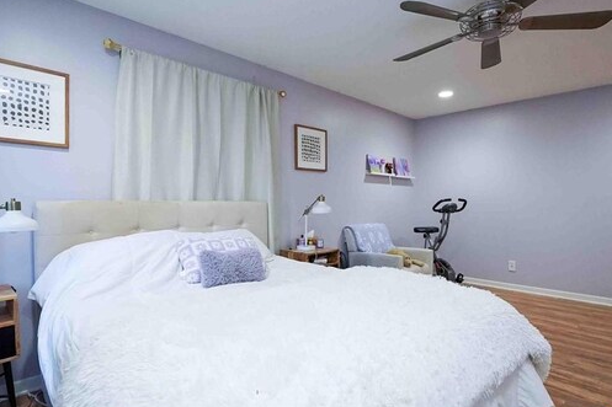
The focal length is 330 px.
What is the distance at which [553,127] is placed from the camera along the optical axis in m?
4.01

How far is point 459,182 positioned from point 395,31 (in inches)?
117

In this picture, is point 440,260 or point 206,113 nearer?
point 206,113

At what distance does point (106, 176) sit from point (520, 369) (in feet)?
9.16

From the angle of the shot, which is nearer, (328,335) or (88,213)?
(328,335)

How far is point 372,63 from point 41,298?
3.14 metres

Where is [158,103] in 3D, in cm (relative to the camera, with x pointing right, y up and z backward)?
(-113, 77, -266)

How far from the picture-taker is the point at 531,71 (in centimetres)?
329

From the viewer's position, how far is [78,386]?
1044 millimetres

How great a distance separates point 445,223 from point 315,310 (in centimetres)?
374

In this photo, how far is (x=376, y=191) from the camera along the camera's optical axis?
4.66m

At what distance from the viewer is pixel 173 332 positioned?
3.99 feet

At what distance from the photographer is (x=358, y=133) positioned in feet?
14.4

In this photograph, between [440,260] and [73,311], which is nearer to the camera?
[73,311]

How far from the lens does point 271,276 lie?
2.29 m

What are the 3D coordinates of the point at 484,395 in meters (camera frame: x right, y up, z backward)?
(0.67, -0.72, -1.19)

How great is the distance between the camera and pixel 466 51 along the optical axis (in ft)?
9.42

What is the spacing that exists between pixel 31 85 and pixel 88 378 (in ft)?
6.57

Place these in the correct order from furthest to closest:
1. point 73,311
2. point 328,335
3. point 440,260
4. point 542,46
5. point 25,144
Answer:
point 440,260, point 542,46, point 25,144, point 73,311, point 328,335

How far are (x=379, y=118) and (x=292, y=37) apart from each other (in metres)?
2.29

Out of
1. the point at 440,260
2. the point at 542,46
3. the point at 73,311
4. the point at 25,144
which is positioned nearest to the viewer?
the point at 73,311

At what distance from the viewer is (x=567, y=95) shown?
391 cm

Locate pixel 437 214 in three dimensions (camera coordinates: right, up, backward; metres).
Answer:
(2.11, -0.18, -5.14)
